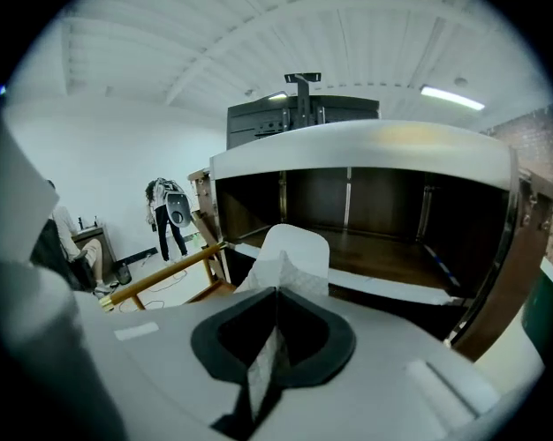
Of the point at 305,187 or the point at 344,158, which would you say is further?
the point at 305,187

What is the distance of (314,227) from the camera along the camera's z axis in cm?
64.8

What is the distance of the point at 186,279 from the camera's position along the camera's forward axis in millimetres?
1358

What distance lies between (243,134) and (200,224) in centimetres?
78.8

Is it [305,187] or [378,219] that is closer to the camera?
[378,219]

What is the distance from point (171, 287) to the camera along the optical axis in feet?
3.87

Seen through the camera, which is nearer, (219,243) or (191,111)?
(219,243)

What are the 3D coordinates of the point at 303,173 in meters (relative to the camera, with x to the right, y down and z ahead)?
(0.145, -0.257, 0.693)

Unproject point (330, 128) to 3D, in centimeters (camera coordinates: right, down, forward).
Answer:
(8.9, -15.4, 18.6)

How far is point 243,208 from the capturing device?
1.802 feet

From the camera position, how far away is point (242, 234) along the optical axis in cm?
55.4

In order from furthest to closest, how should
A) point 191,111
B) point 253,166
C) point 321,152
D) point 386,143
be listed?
point 191,111, point 253,166, point 321,152, point 386,143

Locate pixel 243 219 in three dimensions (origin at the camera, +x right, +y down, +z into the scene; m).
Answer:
(-0.140, -0.006, 0.554)

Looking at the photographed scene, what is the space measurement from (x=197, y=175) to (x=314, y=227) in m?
0.58

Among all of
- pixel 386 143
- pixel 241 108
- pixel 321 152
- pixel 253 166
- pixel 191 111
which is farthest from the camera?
pixel 191 111

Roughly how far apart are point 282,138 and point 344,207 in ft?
1.61

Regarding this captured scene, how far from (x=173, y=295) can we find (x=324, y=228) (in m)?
1.56

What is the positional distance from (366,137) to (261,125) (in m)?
0.87

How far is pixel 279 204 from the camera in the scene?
794 millimetres

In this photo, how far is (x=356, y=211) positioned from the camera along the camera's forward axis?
0.57 meters

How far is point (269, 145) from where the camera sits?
0.26 meters

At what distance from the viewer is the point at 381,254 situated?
0.34 metres

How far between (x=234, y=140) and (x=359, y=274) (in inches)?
44.23
